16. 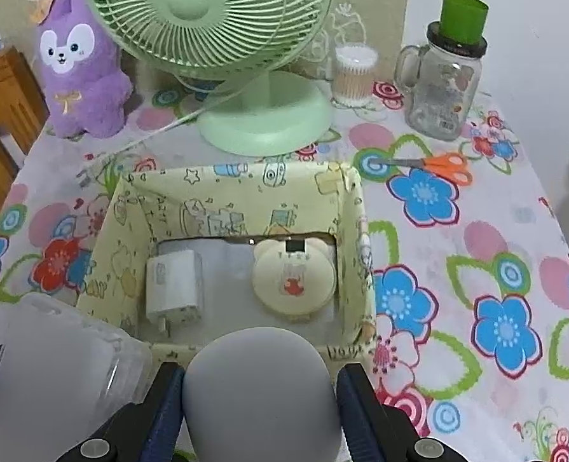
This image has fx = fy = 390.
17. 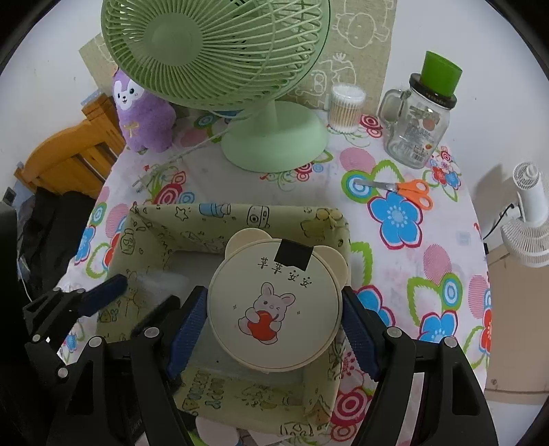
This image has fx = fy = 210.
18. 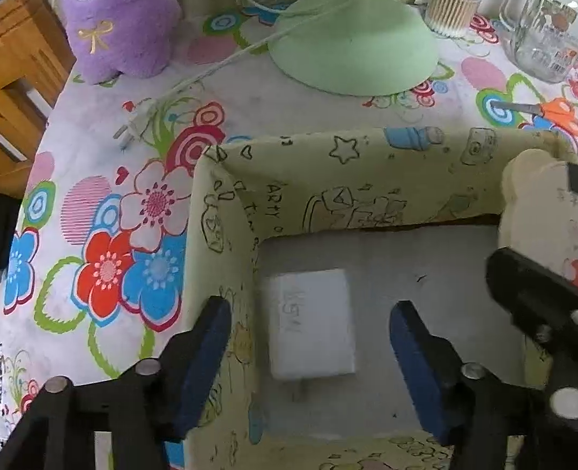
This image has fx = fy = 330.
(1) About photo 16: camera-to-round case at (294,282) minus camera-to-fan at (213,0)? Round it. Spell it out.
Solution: seven centimetres
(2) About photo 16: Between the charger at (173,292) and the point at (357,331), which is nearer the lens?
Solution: the point at (357,331)
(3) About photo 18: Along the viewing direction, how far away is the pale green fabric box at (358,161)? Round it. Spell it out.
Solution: fourteen centimetres
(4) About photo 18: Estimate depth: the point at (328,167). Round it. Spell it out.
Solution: fourteen centimetres
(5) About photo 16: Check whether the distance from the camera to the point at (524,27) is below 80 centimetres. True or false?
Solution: true
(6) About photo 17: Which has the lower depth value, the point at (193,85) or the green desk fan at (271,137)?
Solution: the point at (193,85)
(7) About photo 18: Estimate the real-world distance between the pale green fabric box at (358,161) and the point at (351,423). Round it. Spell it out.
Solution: fifteen centimetres
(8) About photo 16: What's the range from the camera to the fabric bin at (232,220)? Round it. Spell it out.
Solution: thirty-four centimetres
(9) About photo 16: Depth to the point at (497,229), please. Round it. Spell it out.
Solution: thirty-nine centimetres
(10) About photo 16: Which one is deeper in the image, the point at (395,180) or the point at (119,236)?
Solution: the point at (395,180)
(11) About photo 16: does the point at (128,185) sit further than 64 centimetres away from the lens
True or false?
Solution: false
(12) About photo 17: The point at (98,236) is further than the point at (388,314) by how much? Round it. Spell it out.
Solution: nine centimetres
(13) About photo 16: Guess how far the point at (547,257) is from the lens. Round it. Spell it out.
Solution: thirty-seven centimetres
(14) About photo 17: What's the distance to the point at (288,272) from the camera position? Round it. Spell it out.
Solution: eleven centimetres
